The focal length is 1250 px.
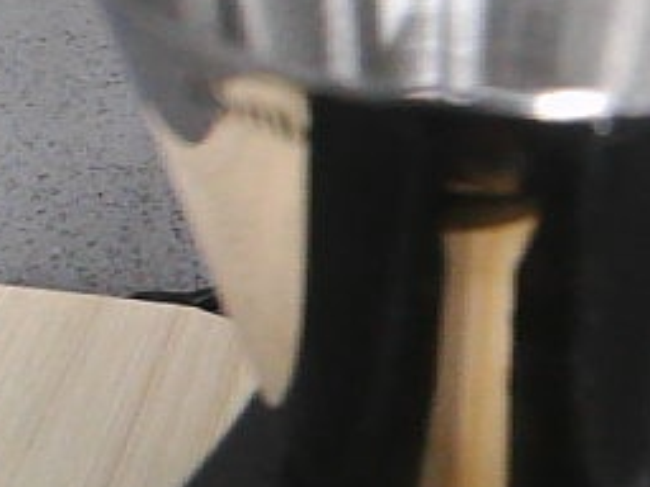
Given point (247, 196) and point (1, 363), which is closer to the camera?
point (247, 196)

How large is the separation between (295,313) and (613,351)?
0.02 metres

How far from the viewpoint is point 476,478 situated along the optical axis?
0.238ft

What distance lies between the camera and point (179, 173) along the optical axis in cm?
7.2

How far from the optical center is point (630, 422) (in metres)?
0.07

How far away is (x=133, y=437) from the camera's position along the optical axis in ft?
1.00

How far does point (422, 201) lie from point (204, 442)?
25.3 cm

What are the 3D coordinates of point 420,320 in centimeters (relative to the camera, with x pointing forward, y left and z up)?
(6.3, -0.5, -0.4)

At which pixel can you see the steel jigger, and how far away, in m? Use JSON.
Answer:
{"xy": [506, 135], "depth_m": 0.054}

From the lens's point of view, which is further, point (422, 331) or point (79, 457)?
point (79, 457)

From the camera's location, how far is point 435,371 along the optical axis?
0.07m

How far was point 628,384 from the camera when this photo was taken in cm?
6.9

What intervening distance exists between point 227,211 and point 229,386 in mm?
254

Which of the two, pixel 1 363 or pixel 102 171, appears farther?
pixel 102 171

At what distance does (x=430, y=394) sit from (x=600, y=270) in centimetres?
1.2

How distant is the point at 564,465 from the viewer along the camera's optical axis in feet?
0.24

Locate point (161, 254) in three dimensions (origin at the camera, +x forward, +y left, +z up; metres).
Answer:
(0.386, 0.049, -0.003)

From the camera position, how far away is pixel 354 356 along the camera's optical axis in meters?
0.07
